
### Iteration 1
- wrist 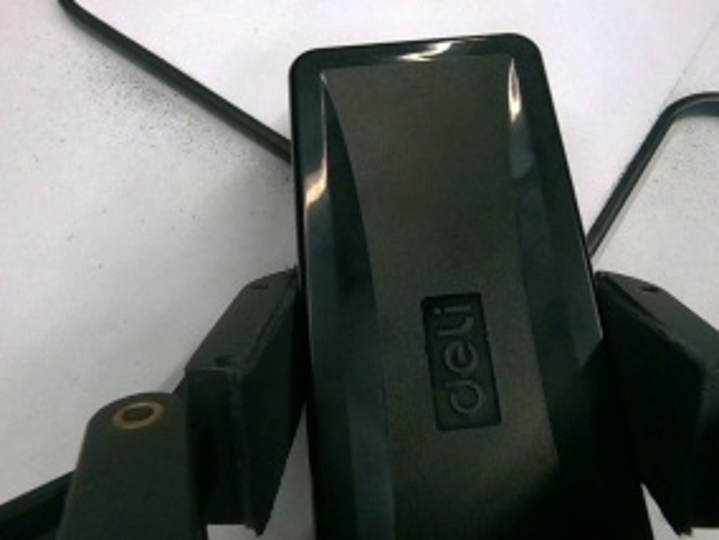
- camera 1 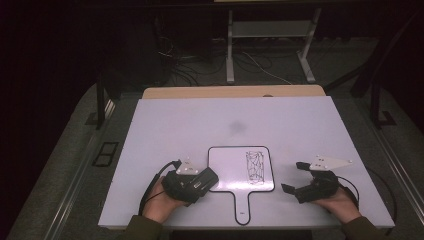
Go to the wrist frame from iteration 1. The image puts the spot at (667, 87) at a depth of 14 centimeters.

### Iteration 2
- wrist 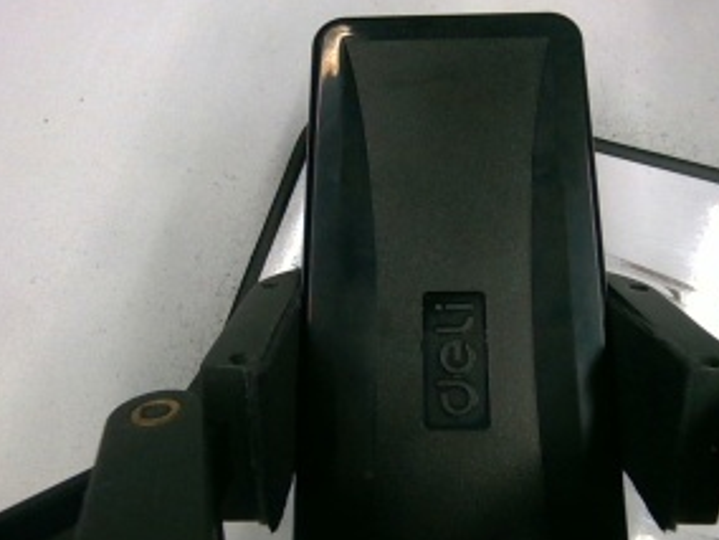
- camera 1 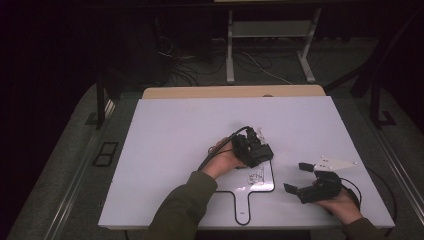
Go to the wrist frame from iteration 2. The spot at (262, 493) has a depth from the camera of 7 centimeters.
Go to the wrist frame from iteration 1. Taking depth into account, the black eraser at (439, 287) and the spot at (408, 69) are 4 centimeters apart.
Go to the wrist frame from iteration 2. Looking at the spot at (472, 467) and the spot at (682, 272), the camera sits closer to the spot at (472, 467).
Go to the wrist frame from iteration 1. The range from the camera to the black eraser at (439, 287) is 8 centimeters.
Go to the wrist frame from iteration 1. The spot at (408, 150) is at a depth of 9 centimeters.
